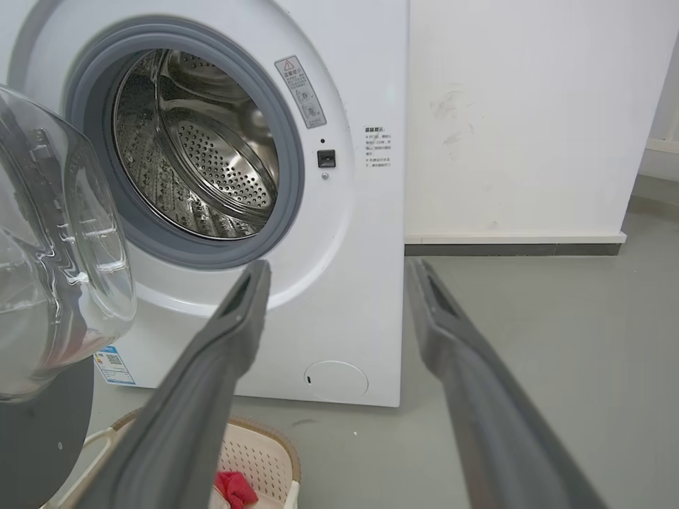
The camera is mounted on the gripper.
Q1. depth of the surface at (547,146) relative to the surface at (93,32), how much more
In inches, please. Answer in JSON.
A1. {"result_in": 21.1}

